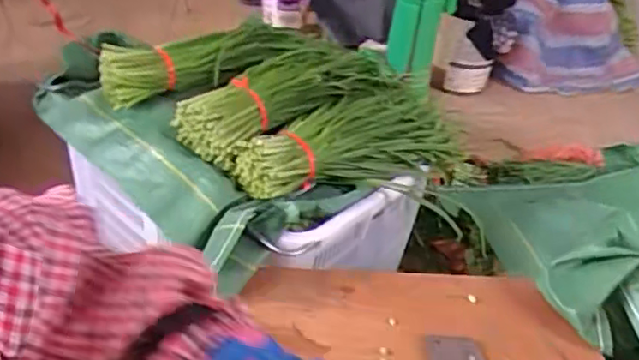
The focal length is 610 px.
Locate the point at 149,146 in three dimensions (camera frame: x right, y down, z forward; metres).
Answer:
(-0.258, -0.051, 0.929)

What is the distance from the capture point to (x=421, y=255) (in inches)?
53.48

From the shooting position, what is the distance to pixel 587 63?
7.169 feet

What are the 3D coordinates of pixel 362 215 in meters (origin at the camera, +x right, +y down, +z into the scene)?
(0.064, 0.052, 0.904)

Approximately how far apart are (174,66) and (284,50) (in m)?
0.201

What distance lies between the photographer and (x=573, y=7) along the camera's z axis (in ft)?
6.592

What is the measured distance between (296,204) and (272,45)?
37.8 centimetres

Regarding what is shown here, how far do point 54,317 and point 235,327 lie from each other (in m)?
0.107

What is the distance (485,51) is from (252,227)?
4.005 feet

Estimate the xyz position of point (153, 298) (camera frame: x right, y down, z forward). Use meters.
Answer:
(-0.092, 0.066, 0.342)

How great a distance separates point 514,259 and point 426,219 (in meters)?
0.208

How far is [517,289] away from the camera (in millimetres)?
879

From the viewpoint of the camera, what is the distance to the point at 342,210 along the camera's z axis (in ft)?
2.897

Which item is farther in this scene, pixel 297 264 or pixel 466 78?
pixel 466 78

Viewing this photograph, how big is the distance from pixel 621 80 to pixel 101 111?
6.266ft

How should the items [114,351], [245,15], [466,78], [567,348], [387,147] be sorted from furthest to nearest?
[245,15], [466,78], [387,147], [567,348], [114,351]

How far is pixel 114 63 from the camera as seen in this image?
0.968 m

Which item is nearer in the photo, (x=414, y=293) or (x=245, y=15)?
(x=414, y=293)

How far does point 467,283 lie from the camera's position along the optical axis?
2.965 feet

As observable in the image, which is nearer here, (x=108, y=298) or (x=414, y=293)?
(x=108, y=298)

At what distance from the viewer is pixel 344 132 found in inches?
37.28

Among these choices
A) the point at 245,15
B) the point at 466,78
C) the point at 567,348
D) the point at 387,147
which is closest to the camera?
the point at 567,348

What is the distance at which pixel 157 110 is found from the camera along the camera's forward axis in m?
0.970
